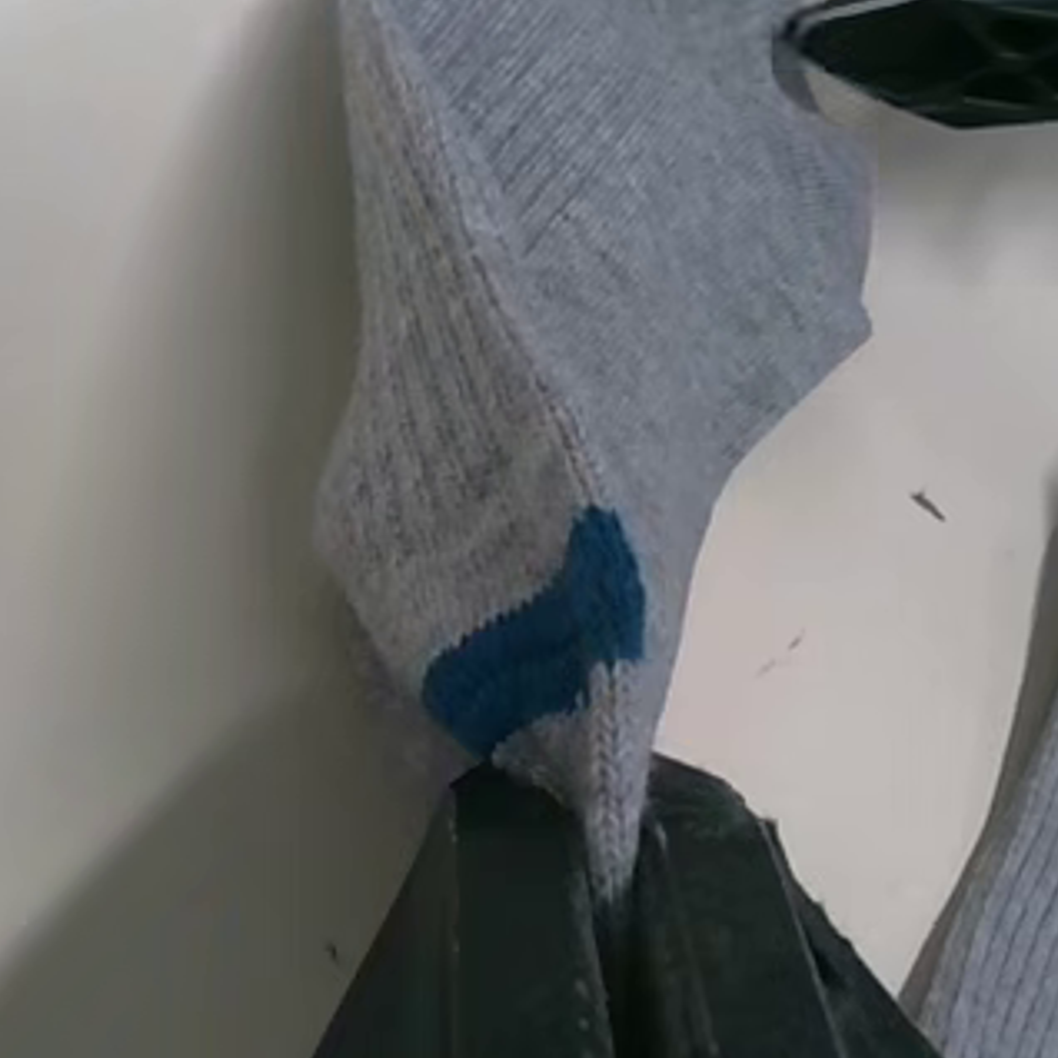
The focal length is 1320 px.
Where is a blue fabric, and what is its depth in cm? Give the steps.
Location: (514, 673)
Endpoints: (457, 736), (633, 564)
Apparent size = sqrt((633 - 457)**2 + (736 - 564)**2) = 246 px
Real size ~ 1.6 cm
Depth = focal length * real size / apparent size = 1320 * 1.6 / 246 = 8.6 cm
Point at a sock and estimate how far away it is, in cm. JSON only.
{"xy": [610, 224], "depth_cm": 12.8}
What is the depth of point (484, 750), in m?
0.086
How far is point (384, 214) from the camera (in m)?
0.107
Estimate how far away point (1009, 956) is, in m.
0.152
